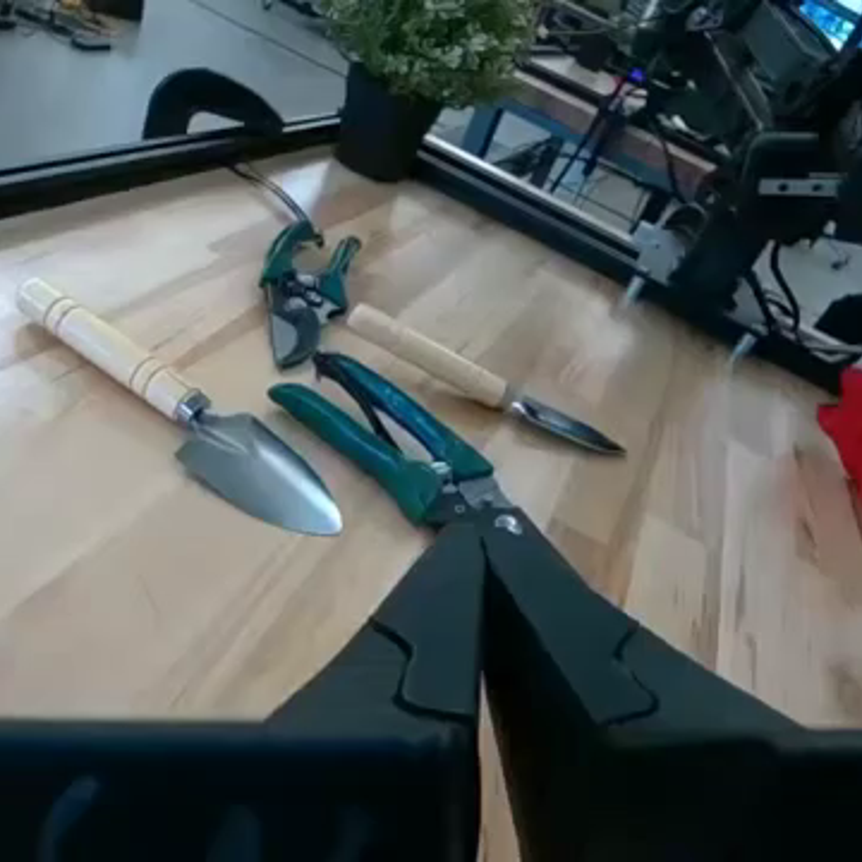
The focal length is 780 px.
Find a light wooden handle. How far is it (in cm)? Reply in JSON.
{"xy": [484, 386], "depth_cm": 36.6}
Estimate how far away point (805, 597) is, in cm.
35.2
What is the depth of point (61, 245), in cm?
34.6
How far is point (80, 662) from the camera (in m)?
0.20
